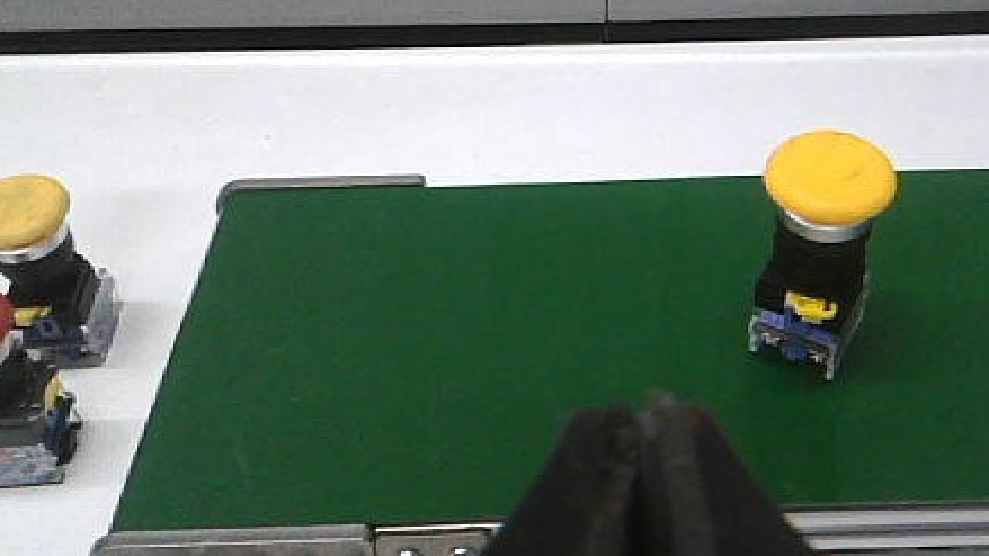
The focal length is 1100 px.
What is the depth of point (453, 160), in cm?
54.6
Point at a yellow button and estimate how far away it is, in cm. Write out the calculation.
Pixel: (830, 176)
Edge pixels: (764, 177), (895, 177)
Span in the image = 895 - 764 = 131 px
Real span ~ 3.7 cm
Depth = focal length * real span / span in the image = 1100 * 3.7 / 131 = 31.1 cm
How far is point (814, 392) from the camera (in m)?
0.356
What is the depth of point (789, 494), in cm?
32.8
